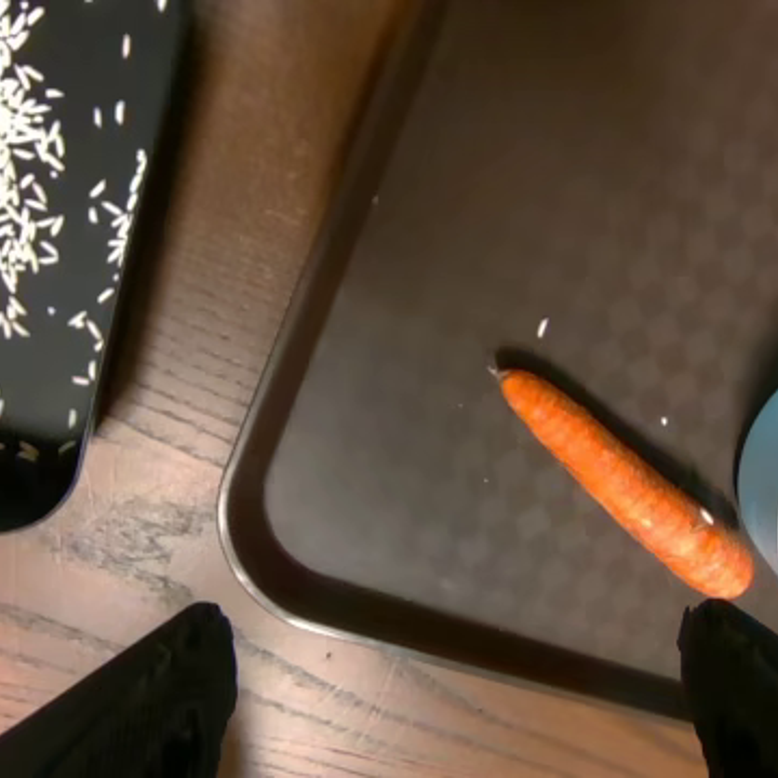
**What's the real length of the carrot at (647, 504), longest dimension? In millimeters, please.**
127 millimeters or so.

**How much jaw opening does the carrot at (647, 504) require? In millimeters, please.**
It's about 22 millimeters across.

